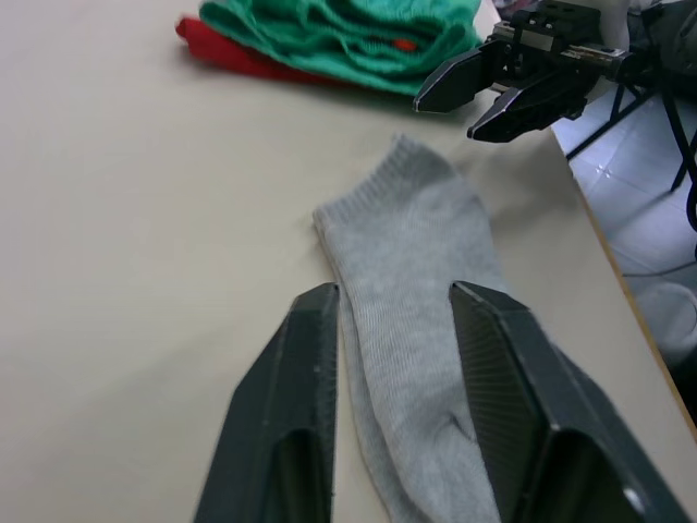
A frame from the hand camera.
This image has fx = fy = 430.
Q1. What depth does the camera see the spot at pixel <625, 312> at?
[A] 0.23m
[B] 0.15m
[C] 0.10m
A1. A

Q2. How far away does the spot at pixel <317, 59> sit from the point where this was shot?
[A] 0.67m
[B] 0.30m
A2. B

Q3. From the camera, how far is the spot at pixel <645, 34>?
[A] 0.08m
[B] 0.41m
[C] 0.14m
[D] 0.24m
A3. D

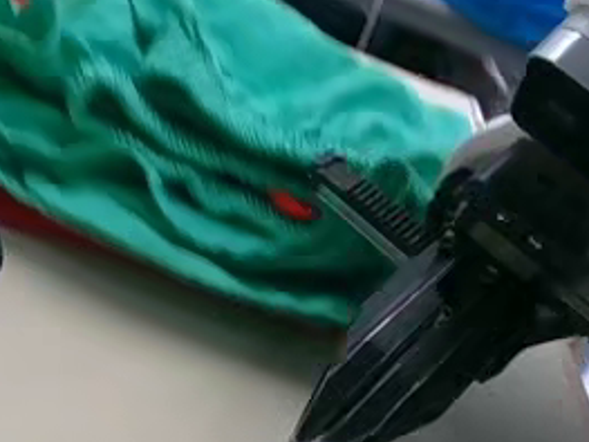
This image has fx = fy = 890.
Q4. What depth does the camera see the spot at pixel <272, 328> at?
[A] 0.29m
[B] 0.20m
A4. A

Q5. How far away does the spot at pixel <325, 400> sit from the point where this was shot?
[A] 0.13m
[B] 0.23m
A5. B

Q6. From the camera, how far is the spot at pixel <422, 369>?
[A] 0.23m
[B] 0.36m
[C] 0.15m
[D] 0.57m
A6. A

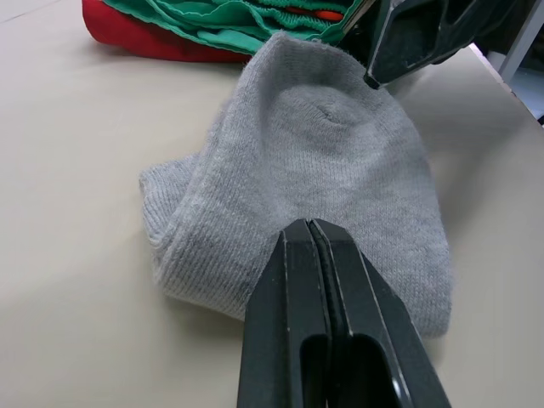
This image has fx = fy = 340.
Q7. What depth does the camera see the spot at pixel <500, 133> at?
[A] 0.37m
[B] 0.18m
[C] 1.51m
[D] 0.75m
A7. B

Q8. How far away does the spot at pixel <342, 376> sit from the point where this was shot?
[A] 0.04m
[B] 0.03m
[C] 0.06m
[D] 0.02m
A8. C

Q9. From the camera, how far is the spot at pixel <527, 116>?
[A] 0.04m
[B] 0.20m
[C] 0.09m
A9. B

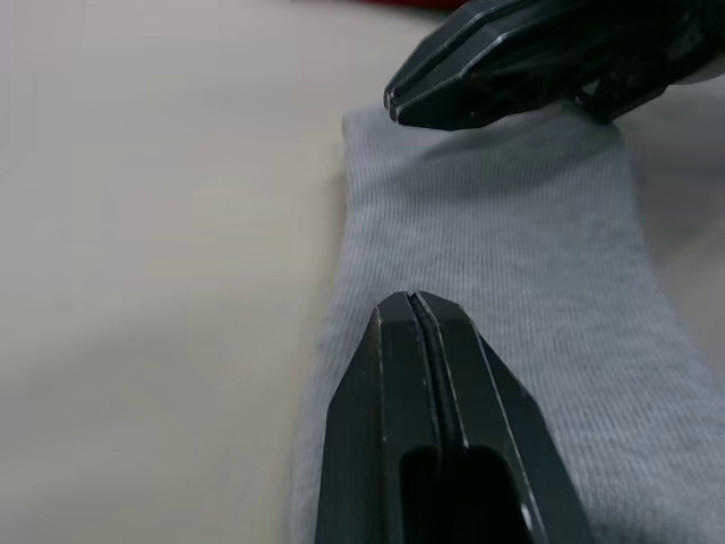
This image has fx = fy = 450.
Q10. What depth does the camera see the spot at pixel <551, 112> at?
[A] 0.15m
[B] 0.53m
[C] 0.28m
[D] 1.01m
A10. A

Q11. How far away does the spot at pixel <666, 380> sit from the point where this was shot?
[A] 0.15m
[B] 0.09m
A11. B

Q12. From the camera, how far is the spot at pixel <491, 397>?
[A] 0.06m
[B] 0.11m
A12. A

